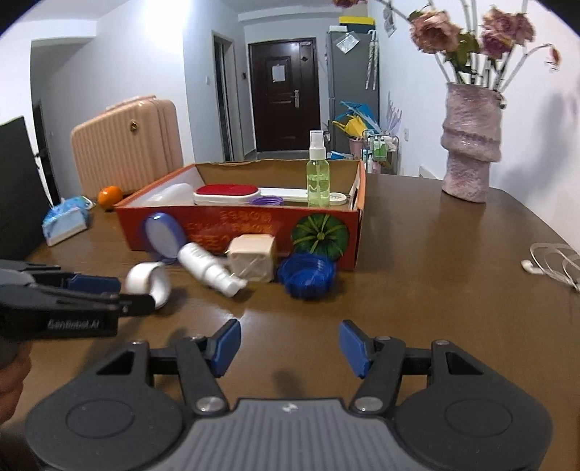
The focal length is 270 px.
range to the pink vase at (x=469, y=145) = 389 millimetres
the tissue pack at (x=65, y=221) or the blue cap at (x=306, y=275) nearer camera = The blue cap
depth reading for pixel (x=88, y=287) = 197 millimetres
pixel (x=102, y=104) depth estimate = 2270 millimetres
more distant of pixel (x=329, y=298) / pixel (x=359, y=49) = Pixel (x=359, y=49)
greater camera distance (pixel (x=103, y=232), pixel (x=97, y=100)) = Pixel (x=97, y=100)
